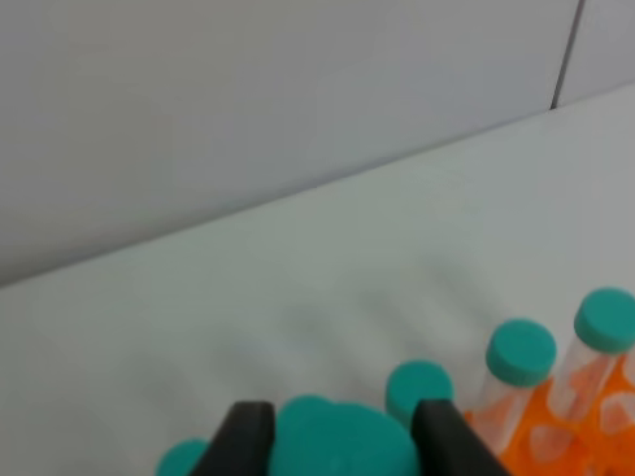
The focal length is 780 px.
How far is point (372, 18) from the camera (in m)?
0.42
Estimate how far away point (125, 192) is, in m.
0.43
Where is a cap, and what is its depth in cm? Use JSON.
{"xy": [609, 319], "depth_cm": 26.7}
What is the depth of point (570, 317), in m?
0.41
